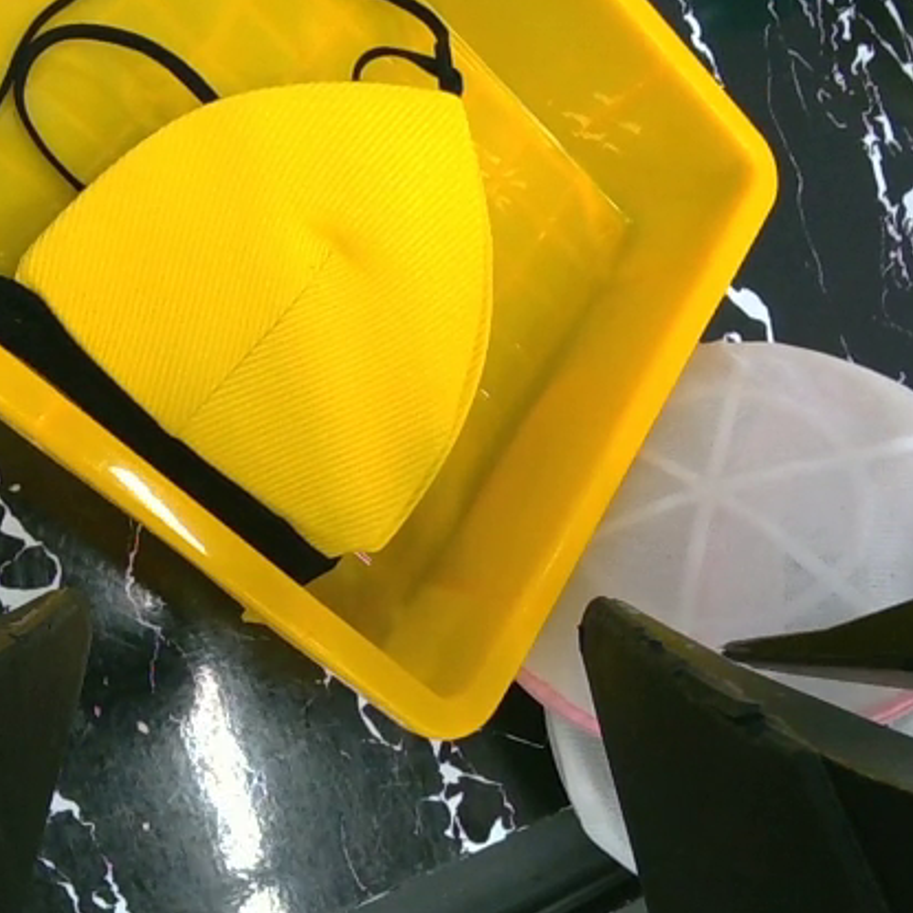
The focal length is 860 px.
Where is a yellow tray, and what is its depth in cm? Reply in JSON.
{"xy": [632, 181], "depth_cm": 34.1}
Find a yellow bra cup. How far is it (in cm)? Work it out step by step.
Pixel: (273, 271)
Opposite edges: (171, 432), (465, 126)
Size in the image = √((465 − 171)² + (432 − 126)²) = 424 px
Physical size ≈ 12.9 cm
Depth = focal length × physical size / size in the image = 860 × 12.9 / 424 = 26.2 cm
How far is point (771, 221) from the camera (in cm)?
39.4
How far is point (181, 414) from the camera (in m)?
0.237
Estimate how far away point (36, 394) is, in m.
0.197
